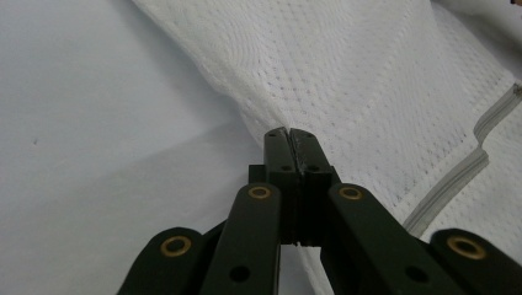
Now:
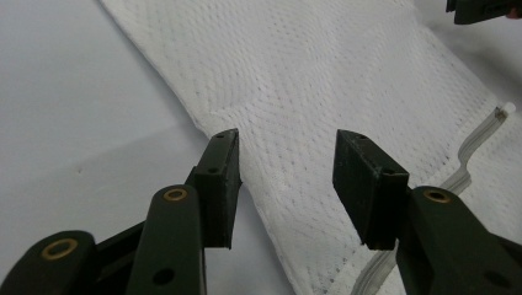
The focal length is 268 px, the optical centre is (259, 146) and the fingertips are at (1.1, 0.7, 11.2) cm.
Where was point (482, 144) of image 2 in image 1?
[499, 123]
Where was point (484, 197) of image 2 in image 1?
[502, 178]
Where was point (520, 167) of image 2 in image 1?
out of view
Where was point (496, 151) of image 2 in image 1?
[516, 130]
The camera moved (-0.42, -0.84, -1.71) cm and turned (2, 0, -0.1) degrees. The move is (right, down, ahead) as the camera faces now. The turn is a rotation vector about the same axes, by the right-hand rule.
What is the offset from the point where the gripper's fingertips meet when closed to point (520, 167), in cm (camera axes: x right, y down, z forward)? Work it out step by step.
Same point in image 1: out of view, so can't triangulate
Estimated depth ~ 23.3 cm
Right of the camera ~ 22.9 cm
Down from the camera ~ 1.8 cm
Offset = (right, down, depth) - fingertips = (22.9, 1.8, 23.3) - (1.1, 0.7, 11.2) = (21.8, 1.1, 12.1) cm
If I closed now, would that point be between the fingertips? no
